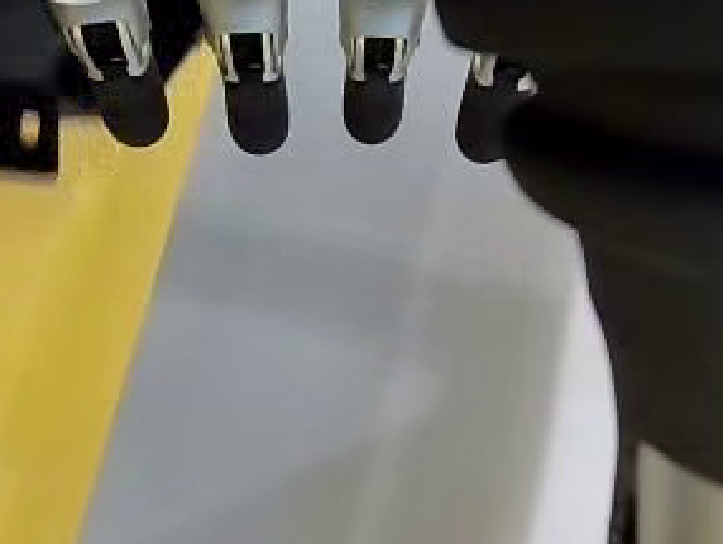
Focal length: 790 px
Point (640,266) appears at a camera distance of 6.8 cm.
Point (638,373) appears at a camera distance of 7.7 cm.
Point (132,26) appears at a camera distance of 13.6 cm.
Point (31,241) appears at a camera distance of 17.0 cm.
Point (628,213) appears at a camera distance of 6.6 cm.
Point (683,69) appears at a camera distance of 5.8 cm.
